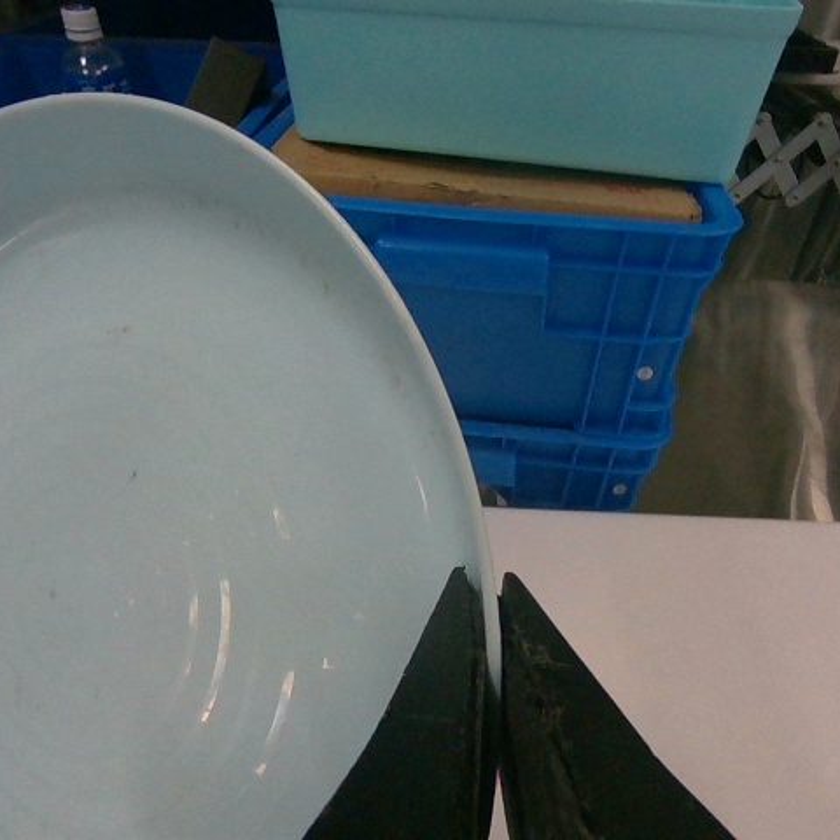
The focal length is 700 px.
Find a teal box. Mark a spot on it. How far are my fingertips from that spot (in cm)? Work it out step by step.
Where the fingertips would meet: pixel (481, 596), depth: about 10.1 cm
Teal box: pixel (529, 79), depth: about 43.1 cm
Ahead = object depth - fingertip depth = 43.1 - 10.1 = 33.0 cm
Right of the fingertips: about 5.9 cm
Down from the fingertips: about -24.5 cm
Total distance = sqrt(ahead^2 + right^2 + down^2) = sqrt(33.0^2 + 5.9^2 + (-24.5)^2) = 41.5 cm
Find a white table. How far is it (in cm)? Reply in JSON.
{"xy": [758, 648], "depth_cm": 43.6}
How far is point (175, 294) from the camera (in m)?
0.13
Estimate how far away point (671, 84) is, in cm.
41.7
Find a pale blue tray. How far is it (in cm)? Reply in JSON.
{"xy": [144, 510], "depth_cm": 12.9}
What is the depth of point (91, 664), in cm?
13.0
